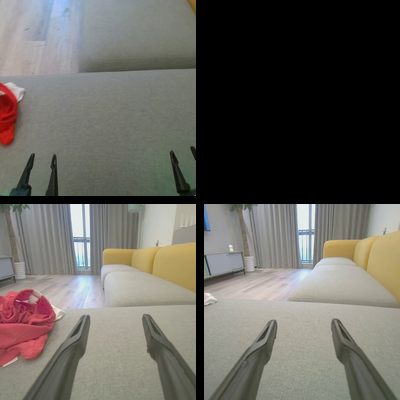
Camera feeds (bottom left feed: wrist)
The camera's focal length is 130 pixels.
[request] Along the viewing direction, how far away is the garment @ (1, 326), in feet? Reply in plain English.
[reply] I'd estimate 0.8 feet.
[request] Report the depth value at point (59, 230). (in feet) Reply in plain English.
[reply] Close to 11.6 feet.
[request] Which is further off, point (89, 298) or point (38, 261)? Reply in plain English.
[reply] Point (38, 261).
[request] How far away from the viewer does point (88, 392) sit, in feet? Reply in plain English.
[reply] Point (88, 392) sits about 0.6 feet away.
